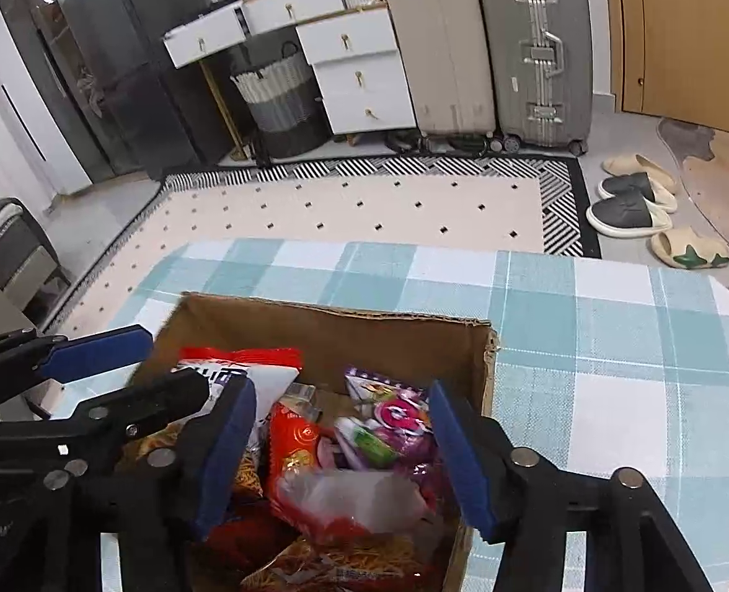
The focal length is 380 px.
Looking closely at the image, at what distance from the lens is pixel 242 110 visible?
1917mm

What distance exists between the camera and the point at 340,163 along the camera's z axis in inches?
68.60

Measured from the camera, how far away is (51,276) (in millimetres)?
1598

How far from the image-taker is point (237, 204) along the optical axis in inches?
67.27

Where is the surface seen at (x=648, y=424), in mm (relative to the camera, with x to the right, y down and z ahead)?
(218, 97, 218)

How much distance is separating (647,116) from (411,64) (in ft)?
4.66

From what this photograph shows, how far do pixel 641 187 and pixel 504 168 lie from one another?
1.902 feet

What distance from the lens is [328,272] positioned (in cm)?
40.3

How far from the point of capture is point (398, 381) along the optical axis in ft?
0.75

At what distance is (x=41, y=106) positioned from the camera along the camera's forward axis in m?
2.04

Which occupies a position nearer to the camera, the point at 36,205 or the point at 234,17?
the point at 234,17

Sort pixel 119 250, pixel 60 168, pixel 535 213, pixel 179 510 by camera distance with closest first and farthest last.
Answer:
pixel 179 510 → pixel 535 213 → pixel 119 250 → pixel 60 168

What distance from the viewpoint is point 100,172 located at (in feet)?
8.24

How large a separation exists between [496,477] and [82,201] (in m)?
3.72

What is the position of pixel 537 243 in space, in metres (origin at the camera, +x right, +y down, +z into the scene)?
(0.558, -0.166, 1.129)

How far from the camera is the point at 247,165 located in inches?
78.33

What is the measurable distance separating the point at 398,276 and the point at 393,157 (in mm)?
1434

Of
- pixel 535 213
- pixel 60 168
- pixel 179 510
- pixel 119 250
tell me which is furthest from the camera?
pixel 60 168

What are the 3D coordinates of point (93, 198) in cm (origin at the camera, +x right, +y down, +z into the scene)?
(-227.7, -82.5, 255.6)

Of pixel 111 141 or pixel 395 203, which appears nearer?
pixel 395 203

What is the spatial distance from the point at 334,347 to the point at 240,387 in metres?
0.13

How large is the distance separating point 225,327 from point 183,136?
214.8cm

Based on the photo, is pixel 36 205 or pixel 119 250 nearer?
pixel 119 250
